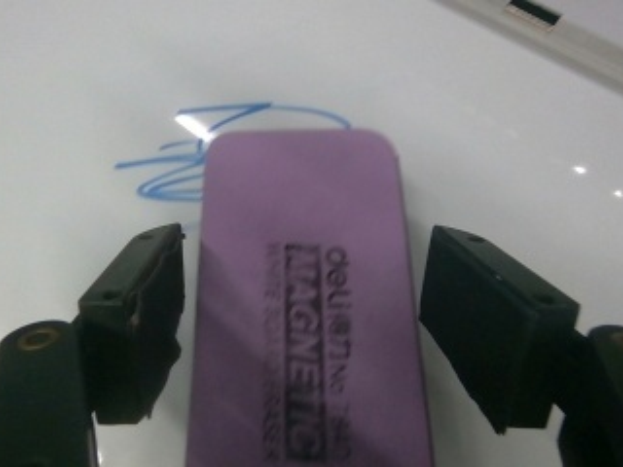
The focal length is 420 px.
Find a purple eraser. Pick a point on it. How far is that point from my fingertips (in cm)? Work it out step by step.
Where the fingertips would meet: pixel (295, 257), depth: about 11.2 cm
Purple eraser: pixel (310, 395), depth: about 7.8 cm
Ahead = object depth - fingertip depth = 7.8 - 11.2 = -3.4 cm
Right of the fingertips: about 0.0 cm
Down from the fingertips: about 2.4 cm
Distance = sqrt(ahead^2 + right^2 + down^2) = sqrt((-3.4)^2 + 0.0^2 + 2.4^2) = 4.2 cm
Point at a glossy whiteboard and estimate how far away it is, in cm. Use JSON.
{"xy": [26, 152], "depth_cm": 14.7}
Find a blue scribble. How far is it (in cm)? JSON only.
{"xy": [176, 185], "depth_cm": 14.0}
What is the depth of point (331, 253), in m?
0.086
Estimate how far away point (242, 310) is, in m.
0.084
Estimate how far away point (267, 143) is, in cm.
9.4
